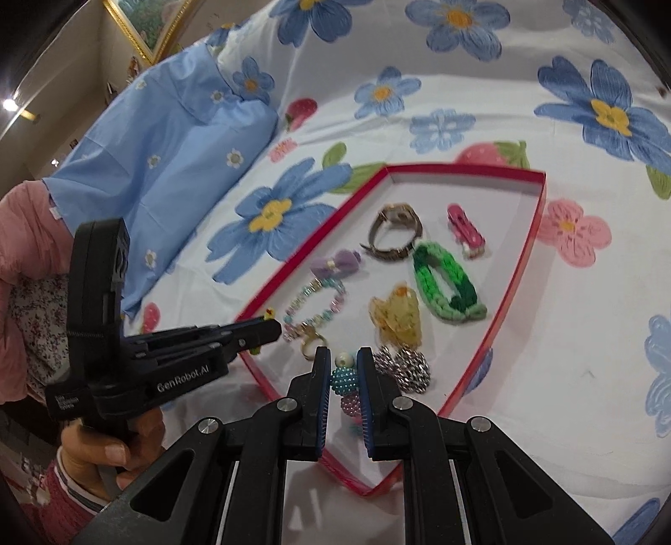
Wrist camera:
I'd like the distance from the camera to the blue-and-pink pearl bead charm @ (346,383). [inches] Roughly 4.4 inches.
How far is pixel (251,177) from me, looking through this camera? [inches] Roughly 21.2 inches.
Give me the range from the camera to pixel (314,93). [inches] Roughly 19.0 inches.
